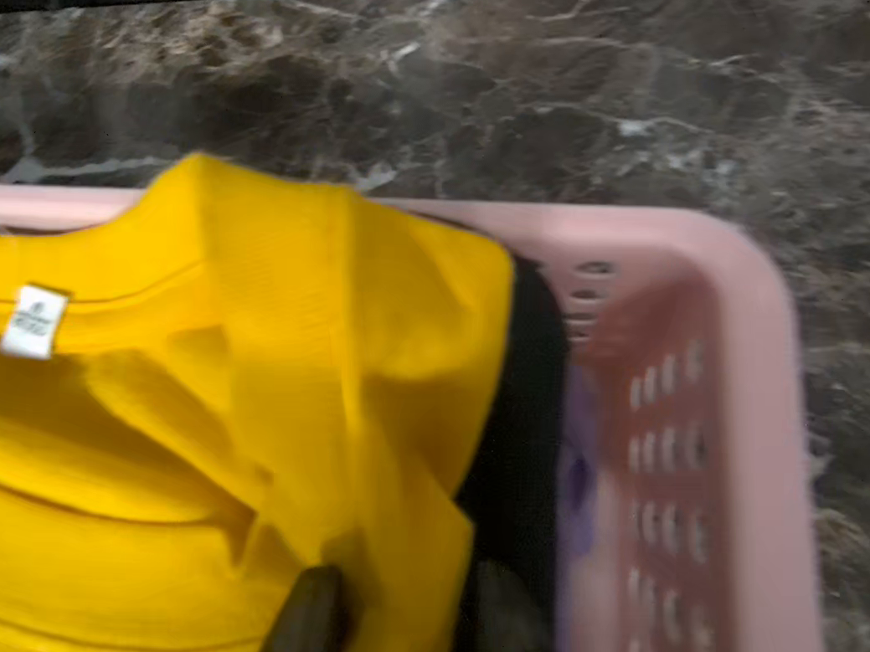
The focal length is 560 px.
**Question:** State whether the white neck label appears left or right of the gripper.
**Answer:** left

**Question:** Estimate how far from the lens the white neck label is. [meters] Roughly is fine.
**Answer:** 0.14 m

**Question:** For the tool to point directly at the white neck label, does it move up or down in the camera picture?
**Answer:** up

